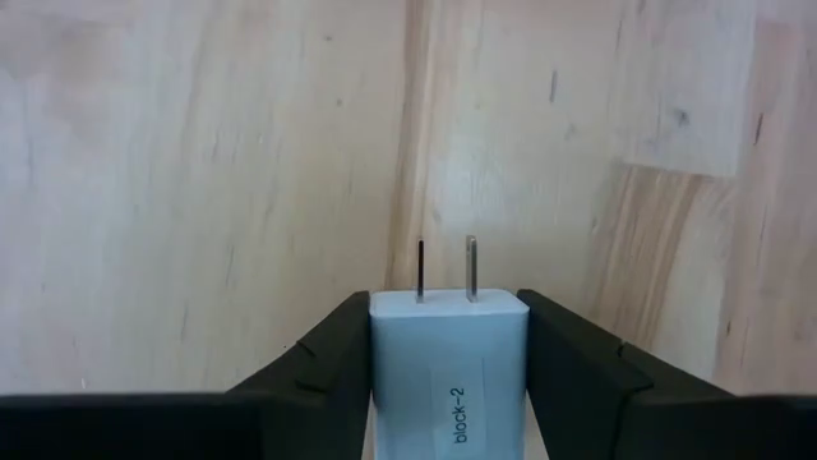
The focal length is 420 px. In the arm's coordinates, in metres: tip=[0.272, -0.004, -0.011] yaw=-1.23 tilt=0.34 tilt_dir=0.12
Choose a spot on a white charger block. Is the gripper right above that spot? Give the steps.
White charger block: pixel (449, 343)
Where the gripper would land: (450, 306)
Offset right in the image ≈ -0.004 m
Offset up in the image ≈ -0.003 m
Image right, in the arm's axes = (cos(yaw), sin(yaw)) = (cos(-1.23), sin(-1.23)) = (0.334, -0.942)
Image up, in the arm's axes = (-sin(yaw), cos(yaw)) = (0.942, 0.334)
Move = offset right * image right + offset up * image up = -0.004 * (0.334, -0.942) + (-0.003) * (0.942, 0.334) = (-0.004, 0.003) m
Goal = tip + move = (0.272, -0.004) + (-0.004, 0.003) = (0.268, -0.001) m
Length of the move = sqrt((-0.004)^2 + 0.003^2) = 0.005 m
Lined up (within 0.02 m)? 0.005 < 0.02, so yes
